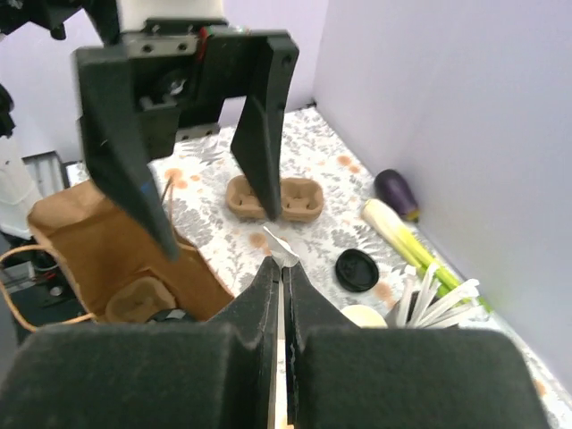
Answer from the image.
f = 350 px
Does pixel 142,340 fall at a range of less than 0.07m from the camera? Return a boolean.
true
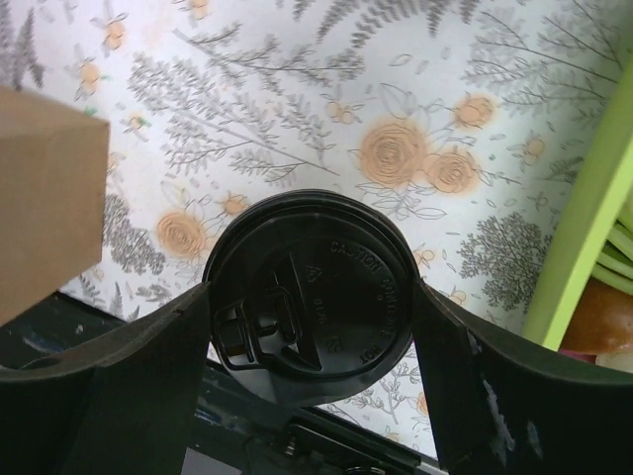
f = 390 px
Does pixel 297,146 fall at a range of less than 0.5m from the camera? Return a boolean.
true
